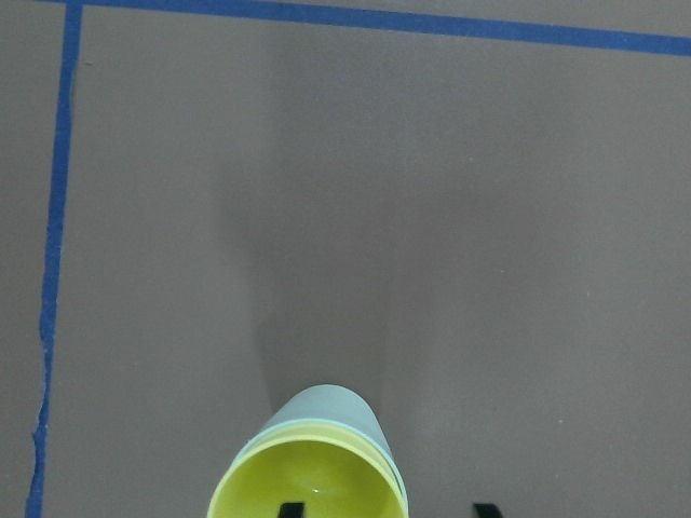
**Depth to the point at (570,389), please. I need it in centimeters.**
It's 28.3 centimeters away.

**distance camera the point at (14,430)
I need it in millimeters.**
The camera is 297 millimeters from the point at (14,430).

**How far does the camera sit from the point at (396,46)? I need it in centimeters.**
27.9 centimeters or so.

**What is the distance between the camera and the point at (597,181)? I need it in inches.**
The point at (597,181) sits about 11.0 inches away.

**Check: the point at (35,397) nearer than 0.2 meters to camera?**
No

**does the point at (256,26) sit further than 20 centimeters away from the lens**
Yes

